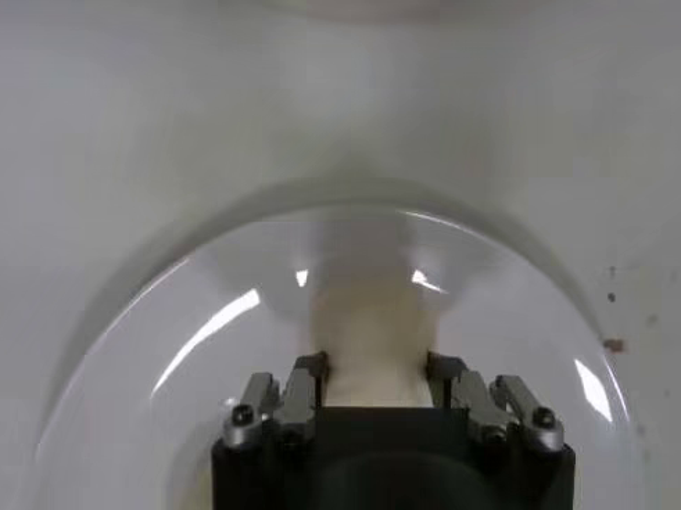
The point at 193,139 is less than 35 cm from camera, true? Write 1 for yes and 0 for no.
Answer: 1
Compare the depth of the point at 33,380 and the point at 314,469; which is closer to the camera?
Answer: point at 314,469
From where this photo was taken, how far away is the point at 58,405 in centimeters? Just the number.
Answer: 21.9
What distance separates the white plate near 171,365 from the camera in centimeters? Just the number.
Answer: 23.5
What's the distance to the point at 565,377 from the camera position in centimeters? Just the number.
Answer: 26.1
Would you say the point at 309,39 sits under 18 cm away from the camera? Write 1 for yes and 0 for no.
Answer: 0
